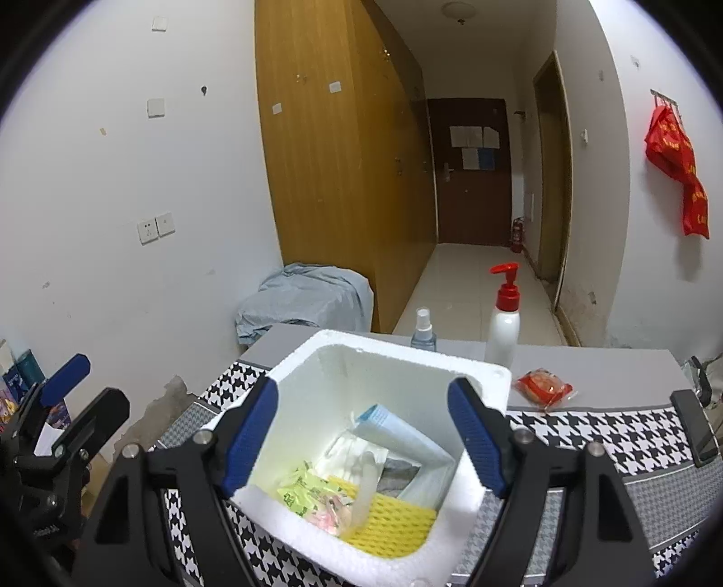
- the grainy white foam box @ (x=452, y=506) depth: 10.4 centimetres
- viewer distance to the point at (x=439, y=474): 21.1 centimetres
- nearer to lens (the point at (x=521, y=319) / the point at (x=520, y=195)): The point at (x=521, y=319)
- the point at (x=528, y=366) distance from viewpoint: 39.6 centimetres
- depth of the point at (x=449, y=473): 20.6 centimetres
